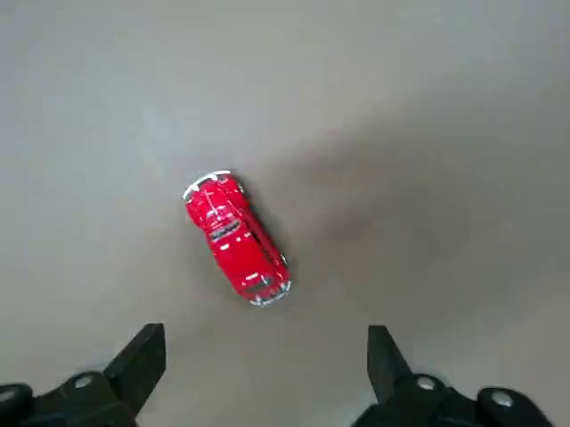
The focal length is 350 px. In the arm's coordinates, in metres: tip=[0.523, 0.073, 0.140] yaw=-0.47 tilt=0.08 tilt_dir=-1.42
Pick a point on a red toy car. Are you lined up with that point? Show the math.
Red toy car: at (246, 253)
Spot straight below the gripper: (271, 253)
Gap right in the picture ≈ -0.019 m
Gap up in the picture ≈ 0.004 m
Picture right, in the arm's axes = (cos(yaw), sin(yaw)) = (cos(-0.47), sin(-0.47)) = (0.892, -0.453)
Picture up, in the arm's axes = (-sin(yaw), cos(yaw)) = (0.453, 0.892)
Move = gap right × picture right + gap up × picture up = -0.019 × (0.892, -0.453) + 0.004 × (0.453, 0.892) = (-0.015, 0.012) m
New position = tip + move = (0.523, 0.073) + (-0.015, 0.012) = (0.508, 0.085) m
Distance to move = √((-0.015)² + 0.012²) = 0.019 m
Lined up (within 0.02 m)? 0.019 < 0.02, so yes
